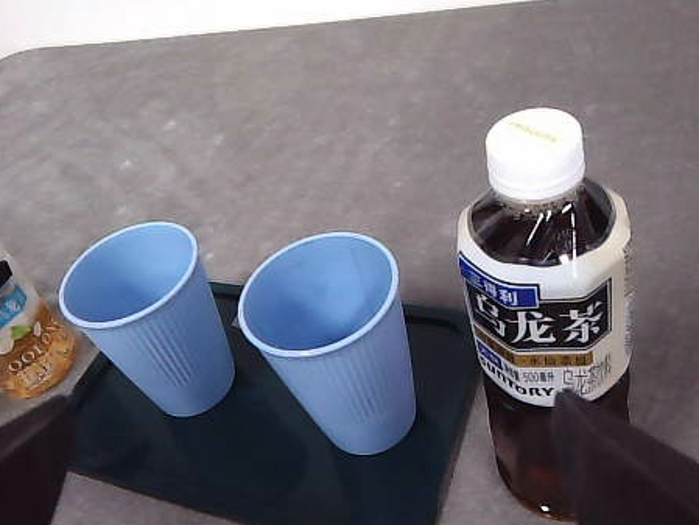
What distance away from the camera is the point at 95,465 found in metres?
0.424

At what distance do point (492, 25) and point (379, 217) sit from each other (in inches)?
10.74

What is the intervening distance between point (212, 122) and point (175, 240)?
0.308m

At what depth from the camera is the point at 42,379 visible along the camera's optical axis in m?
0.475

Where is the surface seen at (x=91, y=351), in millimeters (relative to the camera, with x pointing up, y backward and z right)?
(-64, -499, -186)

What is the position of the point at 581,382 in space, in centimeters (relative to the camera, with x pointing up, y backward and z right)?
(-4.4, -26.8, 8.6)

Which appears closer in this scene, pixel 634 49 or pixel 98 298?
pixel 98 298

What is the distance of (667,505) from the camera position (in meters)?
0.091

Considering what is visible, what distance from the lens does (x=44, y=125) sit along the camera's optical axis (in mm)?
774

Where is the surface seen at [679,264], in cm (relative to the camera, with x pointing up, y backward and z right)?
(-0.1, -42.9, 19.5)

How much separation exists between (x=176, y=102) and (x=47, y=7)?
28.2cm

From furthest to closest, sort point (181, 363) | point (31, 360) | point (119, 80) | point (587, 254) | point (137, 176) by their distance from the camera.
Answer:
1. point (119, 80)
2. point (137, 176)
3. point (31, 360)
4. point (181, 363)
5. point (587, 254)

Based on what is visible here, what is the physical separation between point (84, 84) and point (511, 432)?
0.706 metres

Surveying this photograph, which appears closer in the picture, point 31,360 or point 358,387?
point 358,387

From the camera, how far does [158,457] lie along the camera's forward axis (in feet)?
1.368

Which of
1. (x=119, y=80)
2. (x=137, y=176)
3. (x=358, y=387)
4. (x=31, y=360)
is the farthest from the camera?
(x=119, y=80)

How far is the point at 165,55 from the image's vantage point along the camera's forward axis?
0.823 m

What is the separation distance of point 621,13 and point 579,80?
0.106m

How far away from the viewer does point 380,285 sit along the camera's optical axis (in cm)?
35.5

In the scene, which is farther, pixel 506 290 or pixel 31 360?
pixel 31 360

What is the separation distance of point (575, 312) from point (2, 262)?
0.340 m

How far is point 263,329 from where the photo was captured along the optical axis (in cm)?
35.3

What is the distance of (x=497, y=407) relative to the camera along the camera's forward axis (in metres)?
0.306
